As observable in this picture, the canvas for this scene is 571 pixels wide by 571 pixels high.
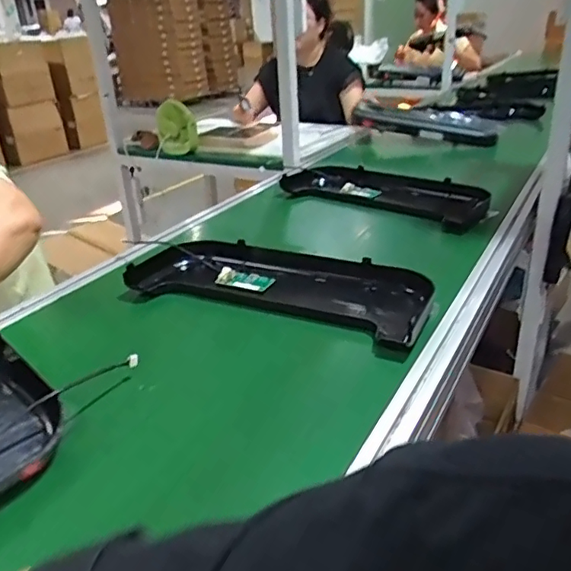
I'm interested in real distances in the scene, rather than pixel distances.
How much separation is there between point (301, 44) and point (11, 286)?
1.58 m

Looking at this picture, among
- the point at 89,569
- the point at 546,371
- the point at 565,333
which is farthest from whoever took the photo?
the point at 565,333

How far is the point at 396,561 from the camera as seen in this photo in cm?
14.7

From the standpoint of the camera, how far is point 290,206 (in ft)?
4.67

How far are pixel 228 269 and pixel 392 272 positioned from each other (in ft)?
0.93

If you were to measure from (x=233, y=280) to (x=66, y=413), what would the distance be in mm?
398

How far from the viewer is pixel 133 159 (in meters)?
2.06

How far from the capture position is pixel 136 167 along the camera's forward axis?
212.1 centimetres

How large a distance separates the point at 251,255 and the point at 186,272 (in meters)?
0.13

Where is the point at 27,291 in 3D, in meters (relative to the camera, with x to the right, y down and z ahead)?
(-0.473, 0.012, 1.013)

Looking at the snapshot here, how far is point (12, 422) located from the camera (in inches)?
24.73

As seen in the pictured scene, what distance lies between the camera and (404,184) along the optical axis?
135.0cm

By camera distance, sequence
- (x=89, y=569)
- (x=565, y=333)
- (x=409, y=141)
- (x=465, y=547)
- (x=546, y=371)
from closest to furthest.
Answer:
1. (x=465, y=547)
2. (x=89, y=569)
3. (x=546, y=371)
4. (x=409, y=141)
5. (x=565, y=333)

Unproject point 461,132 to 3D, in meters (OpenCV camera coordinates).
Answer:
(0.566, -0.490, 1.778)

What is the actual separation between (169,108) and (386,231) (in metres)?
0.95

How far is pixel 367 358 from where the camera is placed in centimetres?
74.3

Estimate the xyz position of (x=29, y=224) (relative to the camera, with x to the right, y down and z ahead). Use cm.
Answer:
(-33.7, -8.0, 72.8)

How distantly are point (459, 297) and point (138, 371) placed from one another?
1.649 ft

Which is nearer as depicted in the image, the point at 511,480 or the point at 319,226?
the point at 511,480

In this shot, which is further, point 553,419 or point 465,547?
point 553,419

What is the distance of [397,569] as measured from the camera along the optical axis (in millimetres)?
146

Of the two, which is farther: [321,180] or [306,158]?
[306,158]

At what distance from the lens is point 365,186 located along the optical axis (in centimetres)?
139.8
